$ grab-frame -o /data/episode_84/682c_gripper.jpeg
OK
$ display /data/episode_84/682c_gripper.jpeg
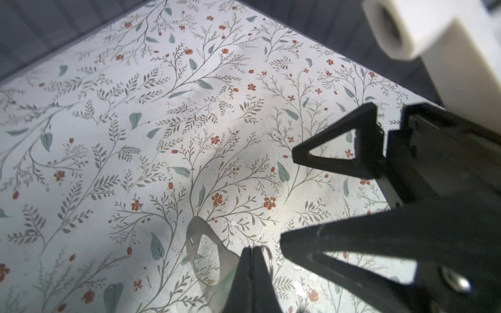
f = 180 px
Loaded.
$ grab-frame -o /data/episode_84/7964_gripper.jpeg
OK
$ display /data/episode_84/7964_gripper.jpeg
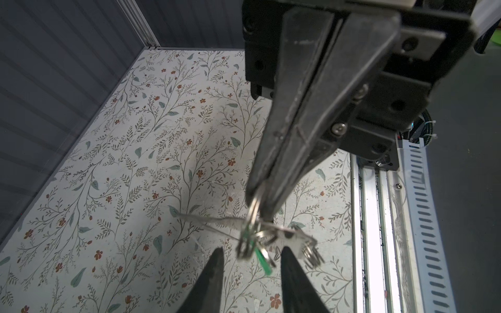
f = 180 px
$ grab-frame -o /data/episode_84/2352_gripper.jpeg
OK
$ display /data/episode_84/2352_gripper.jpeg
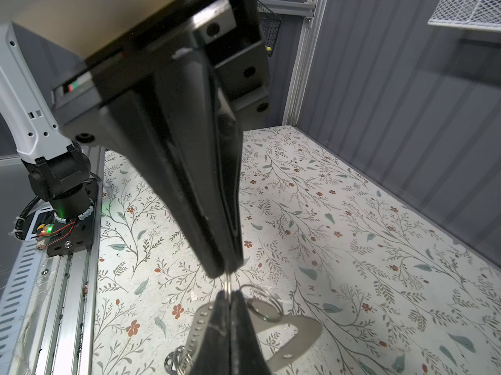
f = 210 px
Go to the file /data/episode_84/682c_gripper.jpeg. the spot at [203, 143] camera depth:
28.3 centimetres
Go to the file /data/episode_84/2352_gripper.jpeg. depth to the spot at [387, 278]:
41.5 centimetres
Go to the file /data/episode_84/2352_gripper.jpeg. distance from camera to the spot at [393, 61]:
57.9 centimetres
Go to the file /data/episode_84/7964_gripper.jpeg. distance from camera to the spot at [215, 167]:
40.0 centimetres
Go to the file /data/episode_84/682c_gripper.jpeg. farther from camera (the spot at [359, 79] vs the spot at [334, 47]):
the spot at [334, 47]
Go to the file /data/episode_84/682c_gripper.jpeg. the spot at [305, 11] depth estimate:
45.2 centimetres
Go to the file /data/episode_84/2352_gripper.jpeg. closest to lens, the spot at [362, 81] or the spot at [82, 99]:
the spot at [82, 99]
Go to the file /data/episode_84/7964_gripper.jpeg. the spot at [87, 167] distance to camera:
44.9 centimetres
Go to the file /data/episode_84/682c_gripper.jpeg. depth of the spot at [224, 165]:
27.2 centimetres
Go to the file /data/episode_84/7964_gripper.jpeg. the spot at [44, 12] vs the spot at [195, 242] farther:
the spot at [44, 12]
